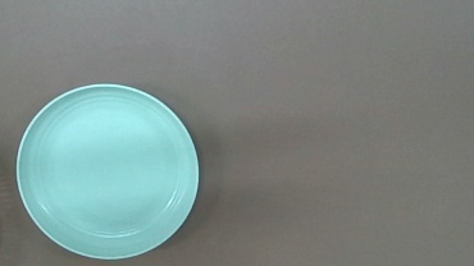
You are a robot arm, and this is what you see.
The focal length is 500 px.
i wonder if the plate is wider than 100 mm
Yes.
If I'm looking through this camera, how far away is the plate? (Unit: millimetres)
559 mm.
